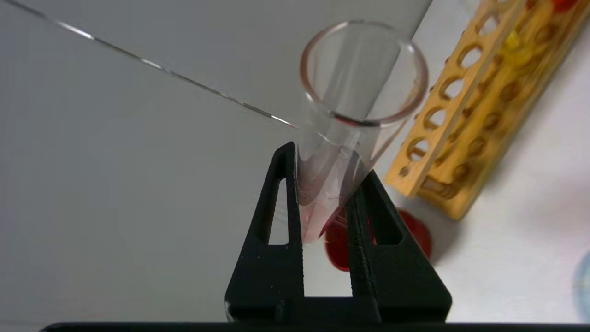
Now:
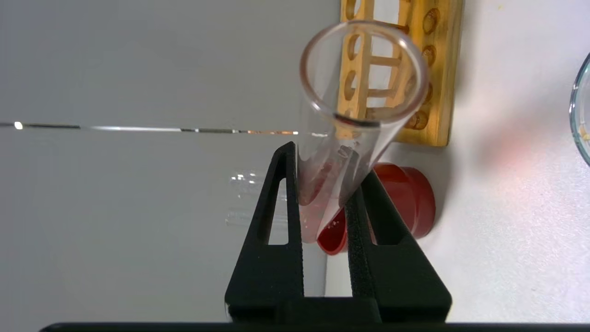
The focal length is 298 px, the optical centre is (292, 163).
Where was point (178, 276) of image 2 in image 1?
[168, 226]
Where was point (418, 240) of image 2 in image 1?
hidden
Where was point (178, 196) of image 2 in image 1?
[198, 156]
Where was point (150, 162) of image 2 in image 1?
[186, 116]
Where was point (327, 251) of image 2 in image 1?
[335, 265]
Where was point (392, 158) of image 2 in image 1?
[404, 203]
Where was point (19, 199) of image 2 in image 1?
[46, 104]
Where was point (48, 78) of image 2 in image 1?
out of view
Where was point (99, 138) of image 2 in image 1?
[148, 75]
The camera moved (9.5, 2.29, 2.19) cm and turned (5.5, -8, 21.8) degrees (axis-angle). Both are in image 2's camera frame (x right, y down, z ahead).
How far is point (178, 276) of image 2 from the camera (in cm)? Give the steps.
Match in image 1: (168, 226)
Lens distortion: small
Without the rotation = (168, 226) rotated by (-5.5, 8, -21.8) degrees = (247, 287)
Shift in x = 247 − 178 = 69 px
Pixels from centre = 247 − 292 = -45 px
Depth = (focal length × move right − pixels from centre × move ahead) ÷ shift = (298 × 9.5 − (-45) × 2.19) ÷ 69 = (2831 − (-98.55)) ÷ 69 = 2929.55 ÷ 69 = 42.5 cm
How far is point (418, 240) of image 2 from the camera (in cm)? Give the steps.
Match in image 1: hidden, so can't triangulate
Depth by eye ≈ 28.2 cm
